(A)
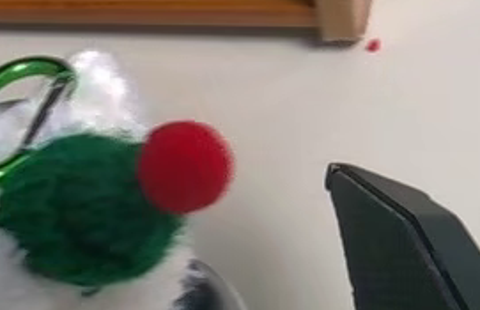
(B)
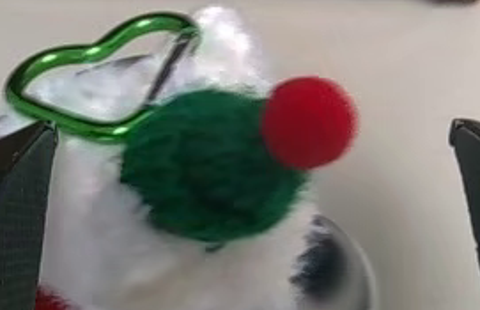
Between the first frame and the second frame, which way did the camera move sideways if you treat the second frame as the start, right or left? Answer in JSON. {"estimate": "right"}
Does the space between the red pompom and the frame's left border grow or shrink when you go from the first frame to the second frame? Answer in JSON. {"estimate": "grow"}
